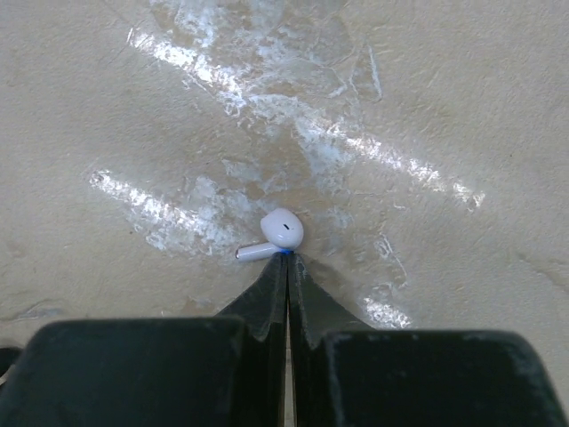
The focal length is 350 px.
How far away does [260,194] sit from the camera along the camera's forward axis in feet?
0.488

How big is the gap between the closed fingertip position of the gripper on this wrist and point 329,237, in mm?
20

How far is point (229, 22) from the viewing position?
0.455 feet

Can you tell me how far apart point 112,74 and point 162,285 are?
9.2 centimetres

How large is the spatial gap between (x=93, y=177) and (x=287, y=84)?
0.093 m

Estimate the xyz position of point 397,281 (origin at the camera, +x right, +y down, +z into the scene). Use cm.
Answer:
(4.6, 2.7, 15.1)

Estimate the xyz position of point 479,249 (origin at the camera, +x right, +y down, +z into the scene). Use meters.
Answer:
(0.080, 0.013, 0.147)

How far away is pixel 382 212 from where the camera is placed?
0.147 meters

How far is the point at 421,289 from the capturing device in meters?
0.151

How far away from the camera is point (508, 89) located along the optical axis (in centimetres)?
13.7

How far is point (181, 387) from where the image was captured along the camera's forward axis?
0.030 metres

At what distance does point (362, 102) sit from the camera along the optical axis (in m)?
0.141

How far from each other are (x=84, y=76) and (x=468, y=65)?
0.157 meters

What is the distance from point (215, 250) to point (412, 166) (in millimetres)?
91

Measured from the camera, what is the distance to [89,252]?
6.17 inches

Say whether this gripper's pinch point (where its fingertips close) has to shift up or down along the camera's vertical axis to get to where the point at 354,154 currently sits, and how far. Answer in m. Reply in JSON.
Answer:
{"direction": "up", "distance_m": 0.044}

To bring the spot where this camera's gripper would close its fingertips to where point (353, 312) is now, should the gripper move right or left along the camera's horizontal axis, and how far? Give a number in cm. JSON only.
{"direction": "right", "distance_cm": 2.9}

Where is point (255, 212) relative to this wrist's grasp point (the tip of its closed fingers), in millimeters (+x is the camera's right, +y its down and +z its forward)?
(-14, -21, 1)

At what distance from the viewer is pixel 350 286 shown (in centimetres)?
15.3

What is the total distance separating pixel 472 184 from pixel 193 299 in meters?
0.130

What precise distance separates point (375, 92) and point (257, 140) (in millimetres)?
52

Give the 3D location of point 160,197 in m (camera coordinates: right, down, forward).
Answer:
(-0.057, -0.009, 0.151)
